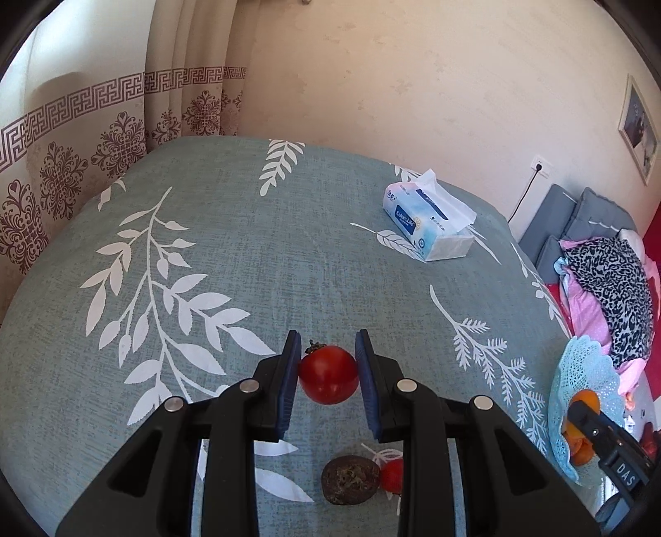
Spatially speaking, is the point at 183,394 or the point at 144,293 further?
the point at 144,293

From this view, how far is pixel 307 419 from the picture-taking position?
0.163 m

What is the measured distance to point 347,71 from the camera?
2.463ft

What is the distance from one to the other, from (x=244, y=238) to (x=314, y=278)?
90 millimetres

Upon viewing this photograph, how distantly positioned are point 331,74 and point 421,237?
85.1cm

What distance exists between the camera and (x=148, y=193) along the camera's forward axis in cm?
28.1

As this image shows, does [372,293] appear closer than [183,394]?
No

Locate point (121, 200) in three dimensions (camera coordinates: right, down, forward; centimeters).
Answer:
(-28.6, -10.1, 25.6)

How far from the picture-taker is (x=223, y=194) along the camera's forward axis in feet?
1.034

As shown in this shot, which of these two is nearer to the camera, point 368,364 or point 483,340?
point 368,364

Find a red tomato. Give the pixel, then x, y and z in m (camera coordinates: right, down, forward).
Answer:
[329, 375], at (0.001, 0.044, 0.104)

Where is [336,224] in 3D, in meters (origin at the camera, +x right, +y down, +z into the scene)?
(0.012, -0.063, 0.324)

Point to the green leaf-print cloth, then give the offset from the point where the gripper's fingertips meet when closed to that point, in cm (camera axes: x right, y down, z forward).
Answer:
(231,264), offset (-9.5, -4.3, 11.0)

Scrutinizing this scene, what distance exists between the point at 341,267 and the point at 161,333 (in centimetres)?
19.0

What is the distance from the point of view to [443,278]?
0.978ft

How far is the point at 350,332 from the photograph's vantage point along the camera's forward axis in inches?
8.77

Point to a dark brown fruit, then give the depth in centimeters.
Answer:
(350, 480), 11.8 centimeters

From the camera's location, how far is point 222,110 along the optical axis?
767mm

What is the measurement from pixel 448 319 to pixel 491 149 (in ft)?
3.740

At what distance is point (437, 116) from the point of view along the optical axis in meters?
0.859

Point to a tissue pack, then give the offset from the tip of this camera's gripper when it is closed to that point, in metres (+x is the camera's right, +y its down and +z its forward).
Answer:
(428, 225), offset (0.126, -0.094, 0.168)
